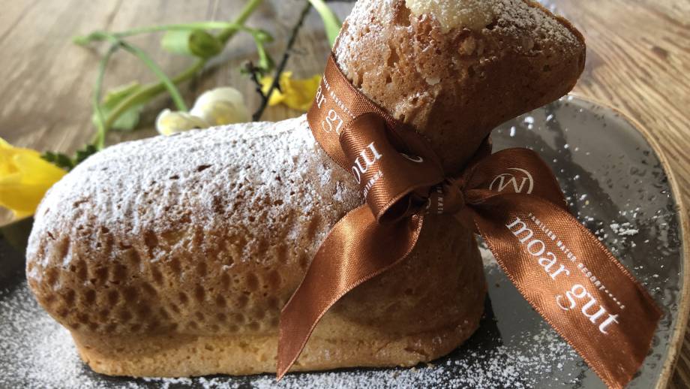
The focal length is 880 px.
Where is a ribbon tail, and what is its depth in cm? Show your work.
Location: (341, 272)
Edges: (277, 376), (413, 215)
Size in the image = √((413 - 277)² + (376 - 215)²) = 211 px
Actual size ≈ 6.7 cm
Depth = focal length · actual size / size in the image = 880 · 6.7 / 211 = 27.9 cm
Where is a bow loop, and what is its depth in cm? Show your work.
Location: (388, 169)
Edges: (352, 122), (420, 211)
Size in the image = √((420 - 352)² + (211 - 122)²) = 112 px
Actual size ≈ 3.4 cm
Depth = focal length · actual size / size in the image = 880 · 3.4 / 112 = 26.7 cm
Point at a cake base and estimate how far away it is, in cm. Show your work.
Location: (261, 352)
Edges: (84, 358), (471, 334)
Size in the image = √((471 - 84)² + (358 - 334)²) = 388 px
Actual size ≈ 13.8 cm
Depth = focal length · actual size / size in the image = 880 · 13.8 / 388 = 31.3 cm
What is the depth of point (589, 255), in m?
0.265
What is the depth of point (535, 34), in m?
0.267
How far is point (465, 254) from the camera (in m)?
0.303
